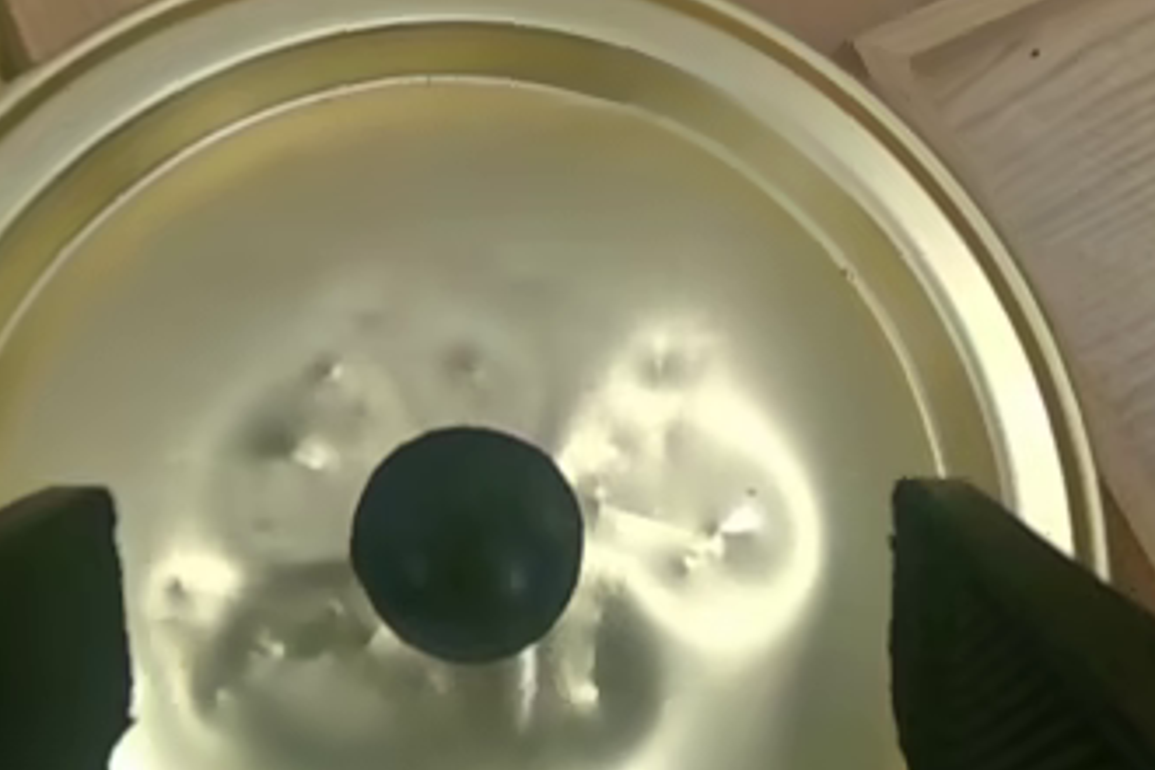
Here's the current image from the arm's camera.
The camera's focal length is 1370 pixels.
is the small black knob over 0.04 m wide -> no
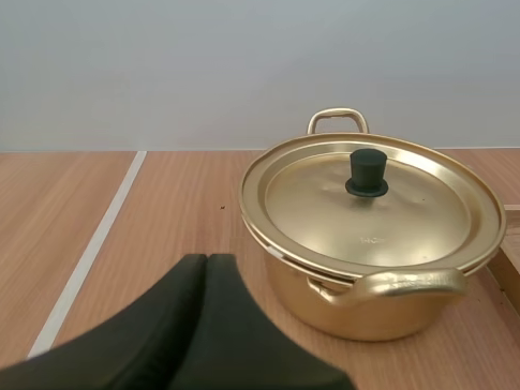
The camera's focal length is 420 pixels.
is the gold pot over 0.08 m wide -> yes
